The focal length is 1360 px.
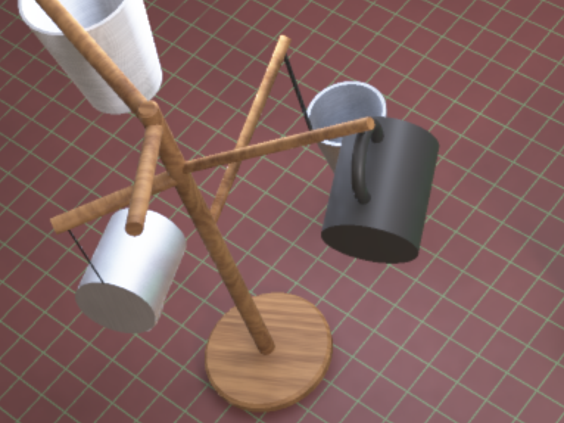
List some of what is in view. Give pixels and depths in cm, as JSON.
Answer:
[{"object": "mug", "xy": [131, 274], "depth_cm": 110.7}, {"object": "cup", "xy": [90, 0], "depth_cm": 110.1}]

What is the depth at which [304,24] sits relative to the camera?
1.492 metres

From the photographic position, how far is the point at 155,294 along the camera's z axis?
1116mm

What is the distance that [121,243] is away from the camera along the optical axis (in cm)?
112.4

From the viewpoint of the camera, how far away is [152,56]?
109.1 centimetres

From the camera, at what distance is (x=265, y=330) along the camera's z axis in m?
1.227
